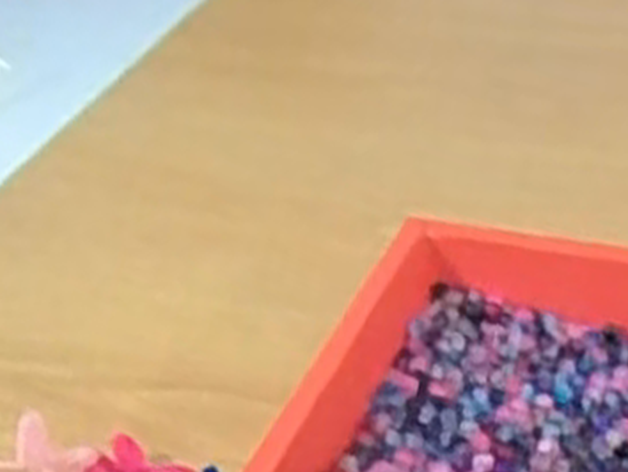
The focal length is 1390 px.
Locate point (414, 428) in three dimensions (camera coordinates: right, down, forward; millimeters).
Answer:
(38, 73, 522)

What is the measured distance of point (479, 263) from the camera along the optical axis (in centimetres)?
59.0

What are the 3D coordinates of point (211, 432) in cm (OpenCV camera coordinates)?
(-4.2, 8.1, 57.1)

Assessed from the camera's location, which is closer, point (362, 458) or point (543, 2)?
point (362, 458)

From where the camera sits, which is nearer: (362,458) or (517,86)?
(362,458)

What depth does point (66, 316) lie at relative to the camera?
64.8 centimetres

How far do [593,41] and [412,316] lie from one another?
0.416 m

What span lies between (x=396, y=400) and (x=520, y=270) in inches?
3.55

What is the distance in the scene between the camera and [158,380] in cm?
60.3

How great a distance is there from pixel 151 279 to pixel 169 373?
8.5cm

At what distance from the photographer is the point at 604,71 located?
888mm

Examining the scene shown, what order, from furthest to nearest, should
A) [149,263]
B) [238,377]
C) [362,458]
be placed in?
[149,263] > [238,377] > [362,458]

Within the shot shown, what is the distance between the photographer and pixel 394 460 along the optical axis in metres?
0.505

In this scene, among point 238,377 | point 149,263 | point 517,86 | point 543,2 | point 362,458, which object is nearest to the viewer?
point 362,458

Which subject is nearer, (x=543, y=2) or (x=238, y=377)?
(x=238, y=377)

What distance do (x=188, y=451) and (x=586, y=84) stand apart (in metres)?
0.422

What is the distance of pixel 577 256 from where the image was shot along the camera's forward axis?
571mm

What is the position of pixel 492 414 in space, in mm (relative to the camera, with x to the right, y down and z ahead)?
(69, 69, 533)

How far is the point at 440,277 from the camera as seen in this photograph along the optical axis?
601mm

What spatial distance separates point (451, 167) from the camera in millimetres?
765

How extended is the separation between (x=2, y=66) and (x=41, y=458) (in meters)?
0.444

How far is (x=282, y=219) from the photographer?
0.726 metres
